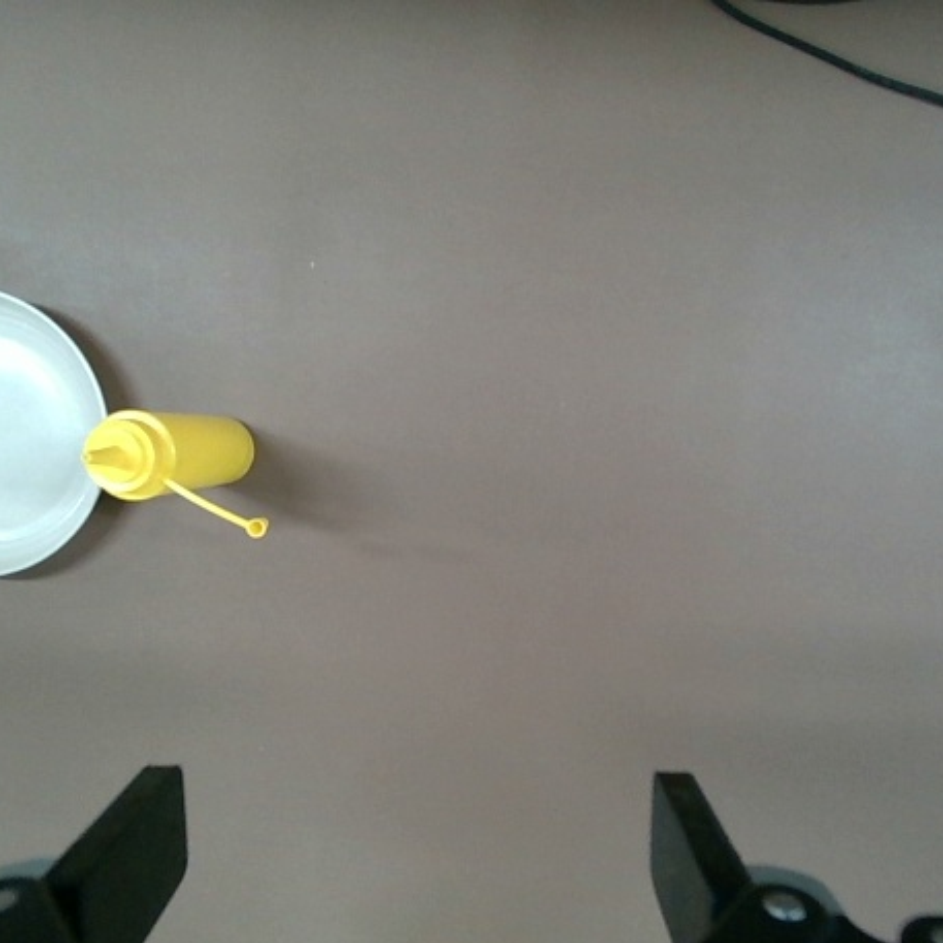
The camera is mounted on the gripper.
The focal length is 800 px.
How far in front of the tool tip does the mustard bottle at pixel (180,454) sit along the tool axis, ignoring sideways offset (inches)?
10.9 inches
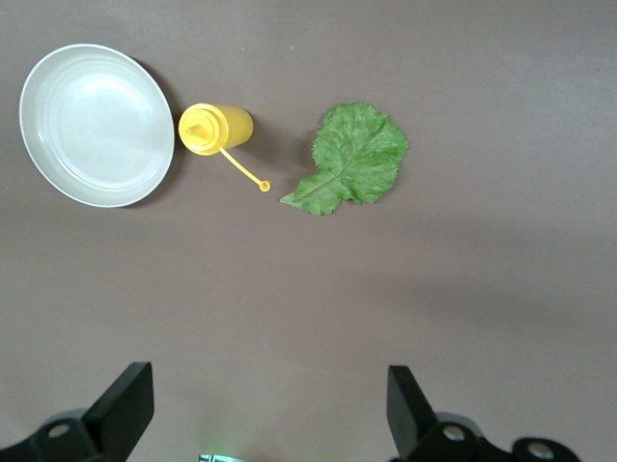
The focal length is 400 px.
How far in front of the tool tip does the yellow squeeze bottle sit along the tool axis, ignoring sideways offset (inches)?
8.6 inches
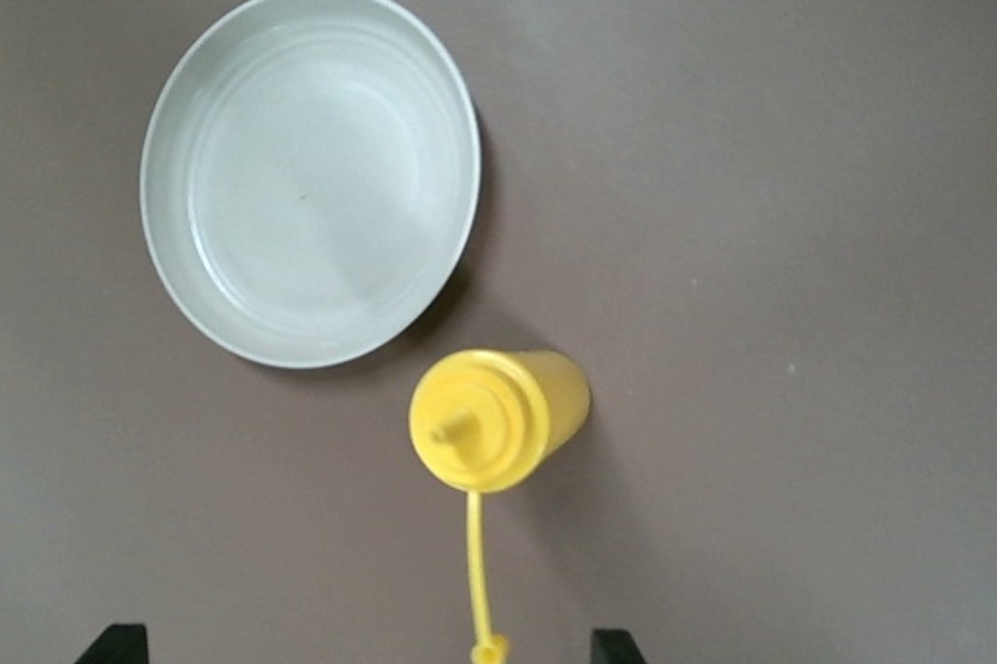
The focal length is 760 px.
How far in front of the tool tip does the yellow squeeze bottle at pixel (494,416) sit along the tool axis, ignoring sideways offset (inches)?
3.1 inches
